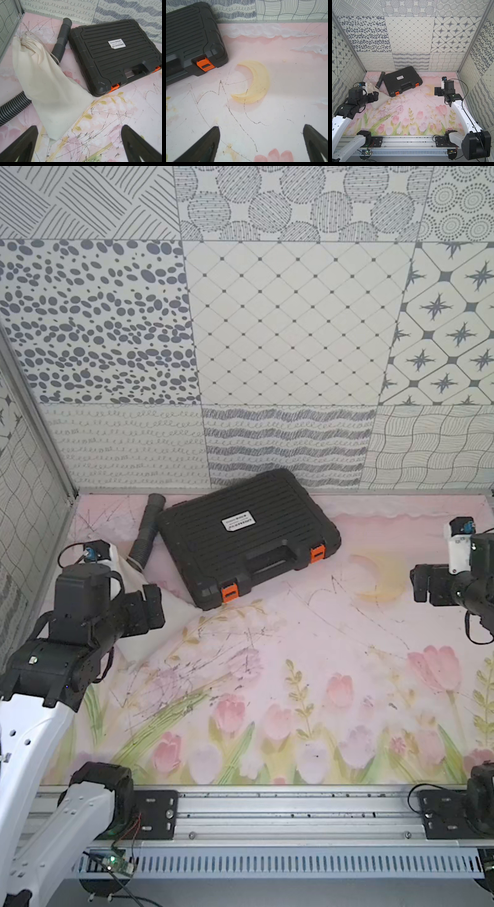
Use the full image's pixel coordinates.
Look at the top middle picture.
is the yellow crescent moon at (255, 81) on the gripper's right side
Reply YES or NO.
NO
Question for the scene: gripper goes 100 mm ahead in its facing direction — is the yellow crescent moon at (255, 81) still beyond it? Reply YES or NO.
YES
